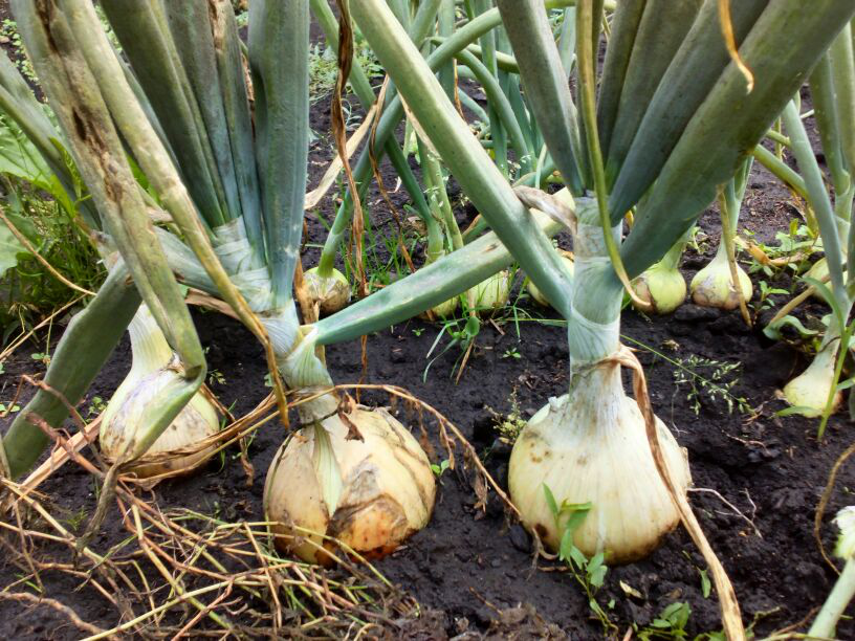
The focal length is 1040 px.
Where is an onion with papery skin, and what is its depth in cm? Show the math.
Pixel: (596, 469)
Edge pixels: (558, 398), (642, 555)
Size in the image = √((642 - 558)² + (555 - 398)²) = 178 px
Real size ≈ 9.9 cm
Distance from the camera = focal length × real size / size in the image = 1040 × 9.9 / 178 = 57.8 cm
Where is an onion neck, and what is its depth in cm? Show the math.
Pixel: (594, 294)
Edge pixels: (594, 204), (594, 361)
Size in the image = 361 - 204 = 157 px
Real size ≈ 8.4 cm
Distance from the camera = focal length × real size / size in the image = 1040 × 8.4 / 157 = 55.6 cm
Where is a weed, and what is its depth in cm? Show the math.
Pixel: (575, 555)
Edge pixels: (545, 484), (611, 632)
Size in the image = √((611 - 545)² + (632 - 484)²) = 162 px
Real size ≈ 9.0 cm
Distance from the camera = focal length × real size / size in the image = 1040 × 9.0 / 162 = 57.8 cm
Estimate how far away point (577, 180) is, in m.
0.54
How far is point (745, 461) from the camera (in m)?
0.66
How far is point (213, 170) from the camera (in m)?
0.52
